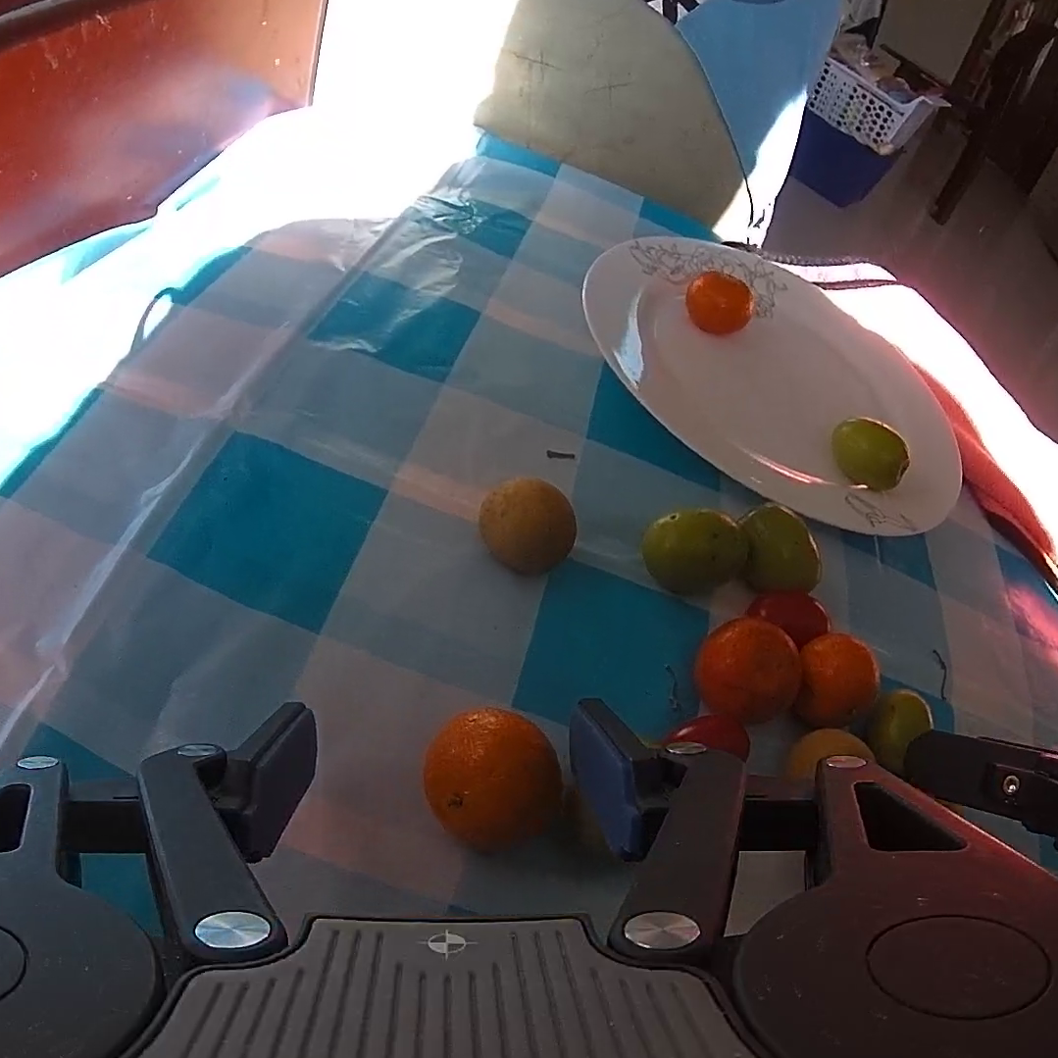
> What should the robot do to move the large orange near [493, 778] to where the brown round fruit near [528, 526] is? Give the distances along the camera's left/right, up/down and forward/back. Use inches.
0.5 inches right, 2.2 inches up, 2.1 inches forward
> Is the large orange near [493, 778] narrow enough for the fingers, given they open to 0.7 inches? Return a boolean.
false
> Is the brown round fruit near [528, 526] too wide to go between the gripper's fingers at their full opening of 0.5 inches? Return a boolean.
true
